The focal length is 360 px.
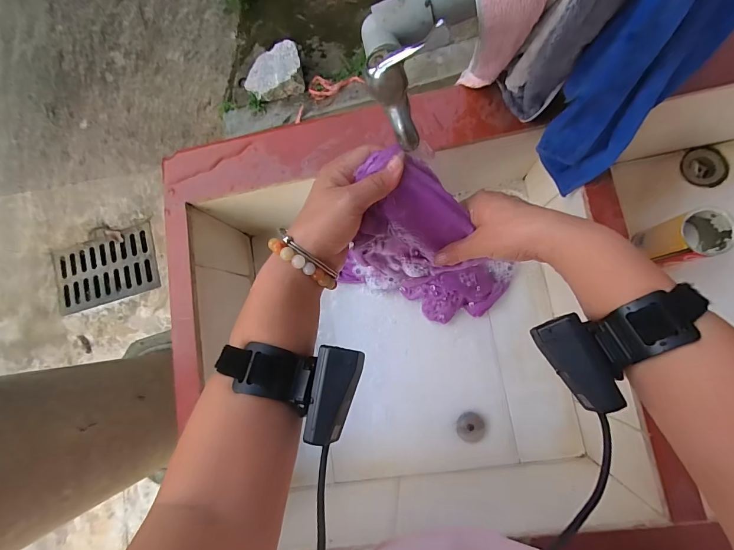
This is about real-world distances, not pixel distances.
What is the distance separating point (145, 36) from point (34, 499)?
1.792m

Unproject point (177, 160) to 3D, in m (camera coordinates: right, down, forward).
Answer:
(-0.274, -0.166, 0.519)

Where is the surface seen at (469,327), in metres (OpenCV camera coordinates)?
(0.170, 0.087, 0.590)

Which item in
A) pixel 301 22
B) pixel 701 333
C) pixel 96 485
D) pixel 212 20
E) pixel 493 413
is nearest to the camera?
pixel 701 333

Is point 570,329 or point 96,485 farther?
point 96,485

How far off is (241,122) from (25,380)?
3.599ft

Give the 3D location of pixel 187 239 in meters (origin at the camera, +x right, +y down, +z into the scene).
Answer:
(-0.249, -0.049, 0.495)

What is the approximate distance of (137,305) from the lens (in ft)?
4.953

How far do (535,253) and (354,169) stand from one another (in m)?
0.160

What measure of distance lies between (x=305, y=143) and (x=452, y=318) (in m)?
0.351

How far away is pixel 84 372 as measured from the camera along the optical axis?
0.734 m

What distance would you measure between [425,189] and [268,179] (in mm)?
275

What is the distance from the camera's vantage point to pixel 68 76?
1586mm

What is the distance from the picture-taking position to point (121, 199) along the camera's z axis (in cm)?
158.0

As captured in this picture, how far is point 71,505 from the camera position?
59.3 cm

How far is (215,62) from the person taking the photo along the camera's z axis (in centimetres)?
148.7

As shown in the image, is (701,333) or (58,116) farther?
(58,116)

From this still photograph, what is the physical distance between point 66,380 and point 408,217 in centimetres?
75.8

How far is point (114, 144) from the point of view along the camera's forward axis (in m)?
1.544

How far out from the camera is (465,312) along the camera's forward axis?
59.3 centimetres

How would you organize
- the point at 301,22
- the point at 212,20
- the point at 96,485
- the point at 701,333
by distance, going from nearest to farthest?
the point at 701,333 < the point at 96,485 < the point at 301,22 < the point at 212,20

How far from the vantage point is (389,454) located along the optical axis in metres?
0.585

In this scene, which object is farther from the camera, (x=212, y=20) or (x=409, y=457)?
(x=212, y=20)
